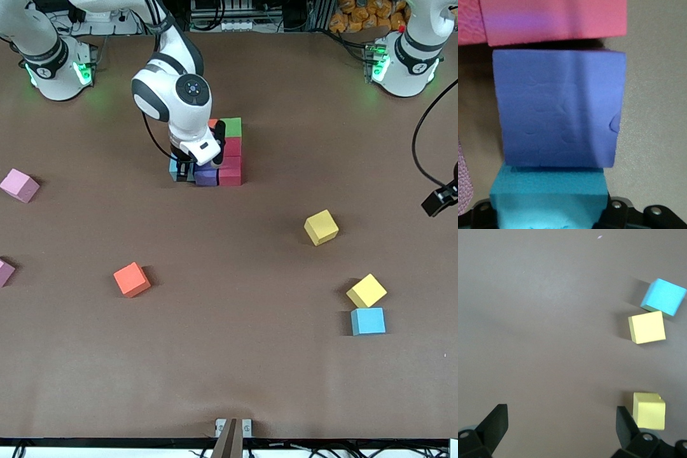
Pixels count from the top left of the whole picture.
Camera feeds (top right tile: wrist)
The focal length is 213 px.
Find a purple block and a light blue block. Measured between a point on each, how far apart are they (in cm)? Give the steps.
Purple block: pixel (558, 108), depth ~ 9.9 cm
Light blue block: pixel (547, 201), depth ~ 10.9 cm
Offset across the image ~ 4.9 cm
Depth offset = 10.9 - 9.9 = 1.0 cm
Straight-line distance = sqrt(offset across the image**2 + depth offset**2) = sqrt(4.9**2 + 1.0**2) = 5.0 cm
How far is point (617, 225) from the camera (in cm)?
9.1
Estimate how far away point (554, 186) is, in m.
0.112
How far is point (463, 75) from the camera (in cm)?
15.6
